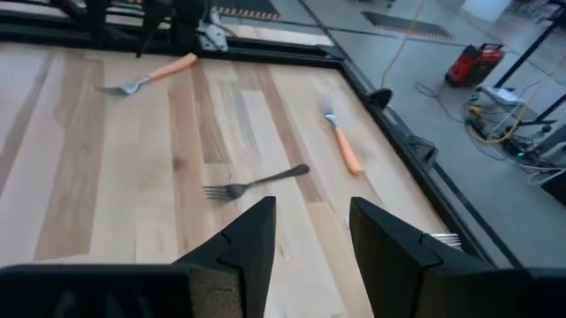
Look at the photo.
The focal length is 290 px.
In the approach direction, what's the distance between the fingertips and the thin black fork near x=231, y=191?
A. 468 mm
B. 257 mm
B.
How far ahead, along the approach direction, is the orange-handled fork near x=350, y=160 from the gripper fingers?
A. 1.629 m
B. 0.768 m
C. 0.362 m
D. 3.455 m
C.
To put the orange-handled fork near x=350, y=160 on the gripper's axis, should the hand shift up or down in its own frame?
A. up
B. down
B.
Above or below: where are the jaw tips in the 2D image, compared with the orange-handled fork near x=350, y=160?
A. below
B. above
A.
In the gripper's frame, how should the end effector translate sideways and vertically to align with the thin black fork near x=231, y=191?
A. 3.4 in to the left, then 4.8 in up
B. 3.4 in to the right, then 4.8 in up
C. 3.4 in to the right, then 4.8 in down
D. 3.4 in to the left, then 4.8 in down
D.
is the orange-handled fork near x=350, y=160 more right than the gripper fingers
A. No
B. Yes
B.
